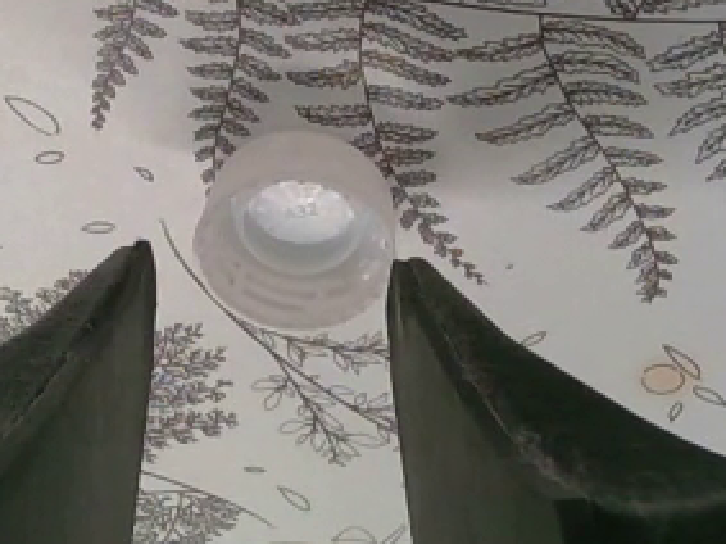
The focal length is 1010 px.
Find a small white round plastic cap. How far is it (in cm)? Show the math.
Position in the image: (291, 242)
Edge pixels: (203, 215), (390, 247)
Size in the image = √((390 − 203)² + (247 − 215)²) = 190 px
Real size ≈ 3.1 cm
Distance = focal length × real size / size in the image = 1010 × 3.1 / 190 = 16.5 cm
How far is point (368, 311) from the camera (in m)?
0.18
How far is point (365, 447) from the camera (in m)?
0.20
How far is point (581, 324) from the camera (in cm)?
17.3
